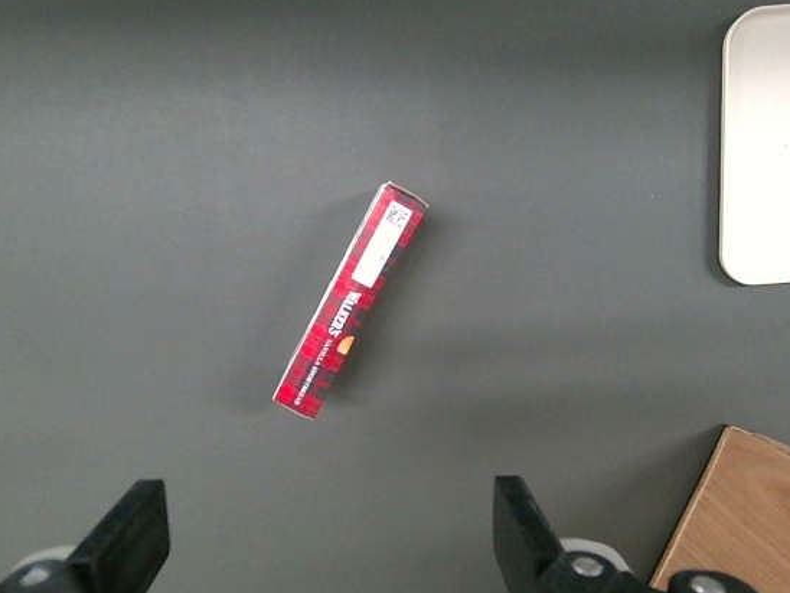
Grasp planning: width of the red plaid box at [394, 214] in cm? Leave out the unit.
4.0
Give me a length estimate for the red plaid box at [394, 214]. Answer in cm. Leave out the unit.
21.6
